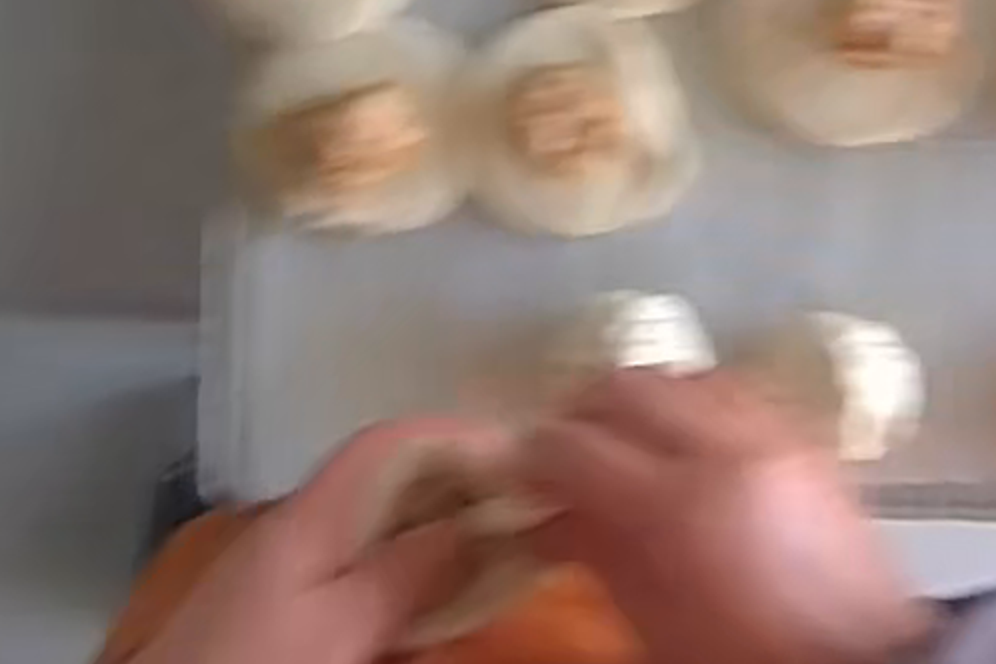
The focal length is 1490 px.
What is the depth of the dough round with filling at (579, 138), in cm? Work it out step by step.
Edges: (462, 128), (694, 128)
Physical span: about 9.0 cm
Span in the image = 694 - 462 = 232 px
Depth = focal length * physical span / span in the image = 1490 * 9.0 / 232 = 57.8 cm
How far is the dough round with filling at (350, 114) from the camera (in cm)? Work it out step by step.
Edges: (233, 127), (461, 127)
Physical span: about 8.8 cm
Span in the image = 461 - 233 = 228 px
Depth = focal length * physical span / span in the image = 1490 * 8.8 / 228 = 57.5 cm
